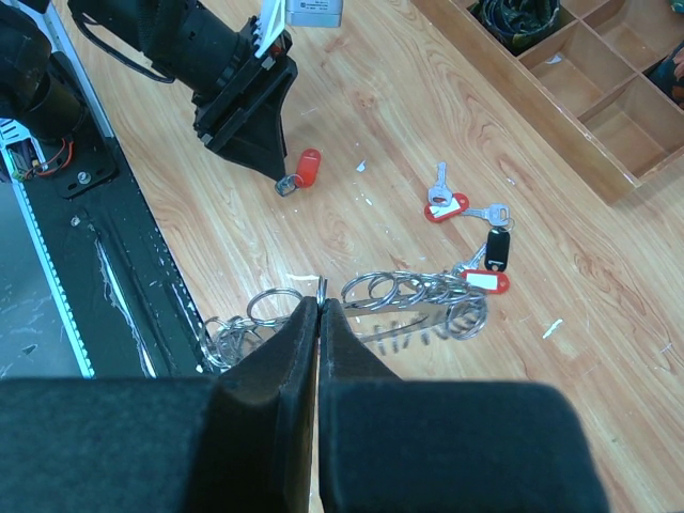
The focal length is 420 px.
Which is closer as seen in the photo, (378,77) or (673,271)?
(673,271)

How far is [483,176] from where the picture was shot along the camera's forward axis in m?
0.444

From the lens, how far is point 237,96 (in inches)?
12.72

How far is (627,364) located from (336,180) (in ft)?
1.106

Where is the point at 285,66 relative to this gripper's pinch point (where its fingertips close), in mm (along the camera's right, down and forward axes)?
(-34, -162, 166)

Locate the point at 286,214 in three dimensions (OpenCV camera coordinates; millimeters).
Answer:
(-56, -43, 449)

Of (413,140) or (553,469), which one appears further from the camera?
(413,140)

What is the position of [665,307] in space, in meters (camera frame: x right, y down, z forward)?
(0.314, 0.051, 0.395)

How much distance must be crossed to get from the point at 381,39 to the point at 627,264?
371 millimetres

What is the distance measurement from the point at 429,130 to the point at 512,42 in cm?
11.8

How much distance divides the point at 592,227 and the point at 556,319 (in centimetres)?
10.5

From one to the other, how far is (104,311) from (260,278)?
0.168m

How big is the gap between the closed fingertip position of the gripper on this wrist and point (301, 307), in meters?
0.015

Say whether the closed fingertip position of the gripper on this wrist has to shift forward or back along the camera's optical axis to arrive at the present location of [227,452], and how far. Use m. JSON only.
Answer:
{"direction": "back", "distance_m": 0.111}

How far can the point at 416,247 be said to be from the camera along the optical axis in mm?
429

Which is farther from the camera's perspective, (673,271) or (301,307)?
(673,271)

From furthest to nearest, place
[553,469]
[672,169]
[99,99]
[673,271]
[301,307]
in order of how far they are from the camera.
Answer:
[99,99] → [672,169] → [673,271] → [301,307] → [553,469]

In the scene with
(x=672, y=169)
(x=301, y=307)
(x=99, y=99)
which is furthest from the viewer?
(x=99, y=99)

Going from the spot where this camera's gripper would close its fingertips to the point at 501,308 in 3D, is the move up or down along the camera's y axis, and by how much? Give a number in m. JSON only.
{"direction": "down", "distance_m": 0.034}

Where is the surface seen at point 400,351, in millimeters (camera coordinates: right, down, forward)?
(59, 94, 402)

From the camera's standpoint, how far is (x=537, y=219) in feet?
1.402

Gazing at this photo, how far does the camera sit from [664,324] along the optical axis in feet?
1.284

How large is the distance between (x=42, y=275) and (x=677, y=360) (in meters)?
0.646

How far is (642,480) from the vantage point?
0.359 meters

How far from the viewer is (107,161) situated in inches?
18.64

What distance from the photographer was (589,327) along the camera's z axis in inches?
15.58

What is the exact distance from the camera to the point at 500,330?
40.1 cm
